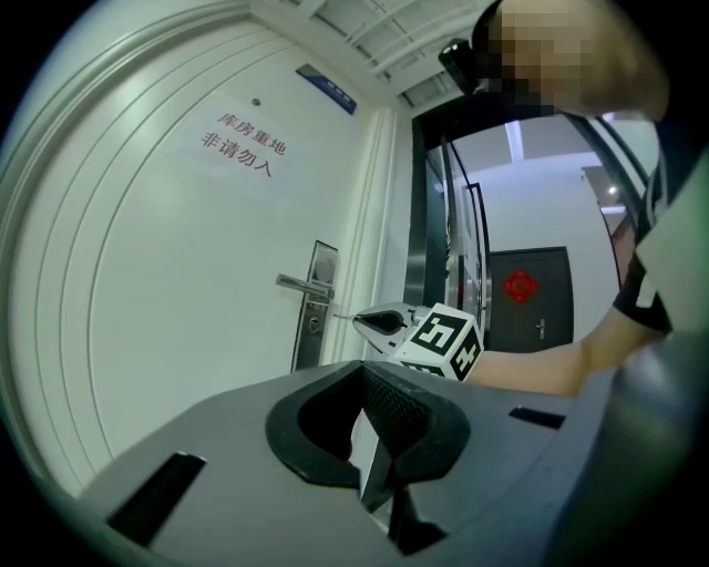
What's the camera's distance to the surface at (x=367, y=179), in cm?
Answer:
52.2 centimetres.
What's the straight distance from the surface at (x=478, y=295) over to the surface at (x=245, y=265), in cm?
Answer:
128.8 centimetres.
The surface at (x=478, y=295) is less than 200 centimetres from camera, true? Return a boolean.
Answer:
True
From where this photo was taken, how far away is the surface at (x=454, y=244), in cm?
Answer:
58.2 centimetres.
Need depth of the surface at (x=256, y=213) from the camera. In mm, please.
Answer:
308 millimetres.
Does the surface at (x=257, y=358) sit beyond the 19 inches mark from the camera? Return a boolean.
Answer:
False
